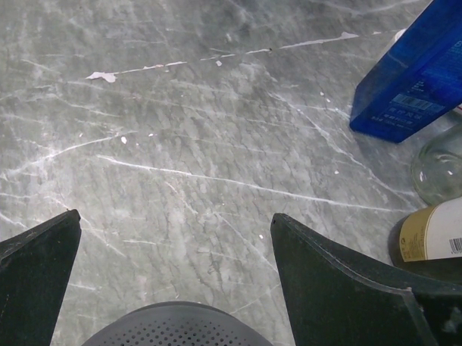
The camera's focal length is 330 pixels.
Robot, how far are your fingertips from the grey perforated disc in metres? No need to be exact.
0.12 m
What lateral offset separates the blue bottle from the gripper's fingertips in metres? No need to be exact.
right by 0.20 m
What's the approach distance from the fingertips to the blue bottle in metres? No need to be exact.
0.14 m
